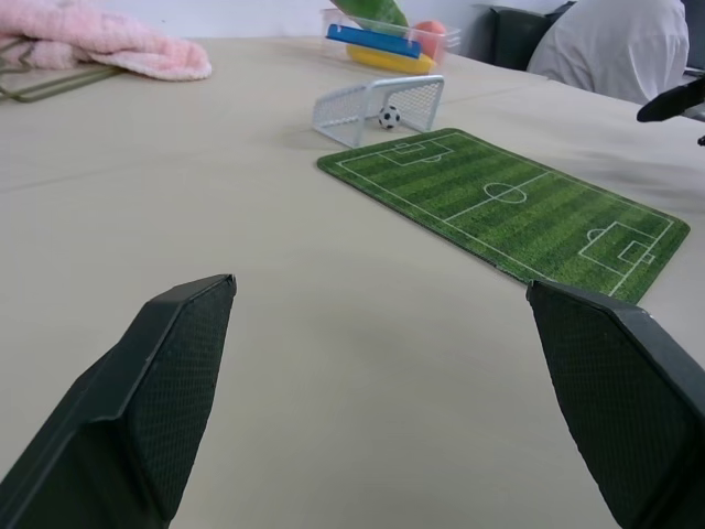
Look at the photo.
Input: Estimate the distance between the camera and the spot near (390, 115). Measure in inches. Leave out the unit.
Output: 16.9
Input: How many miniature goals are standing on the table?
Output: There is one miniature goal on the table.
Input: How far from the camera would you say the point at (120, 484) is in inches? Leave out the unit.
Output: 2.3
Input: Please determine whether the point at (376, 132) is closer to the camera than the point at (648, 335). Write 1 for yes and 0 for no.
Output: 0
Input: Report the depth difference of the point at (698, 204) with respect to the point at (213, 341). Measure in inches. Leave out the unit.
Output: 11.5
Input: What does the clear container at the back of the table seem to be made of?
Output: Plastic
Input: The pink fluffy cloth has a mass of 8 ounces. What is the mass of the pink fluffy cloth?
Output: 8 ounces
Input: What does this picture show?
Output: A pale tabletop seen between two dark gripper fingers, with a green mat printed like a soccer field, a small white goal with a ball, a clear container of colourful items and a pink fluffy cloth.
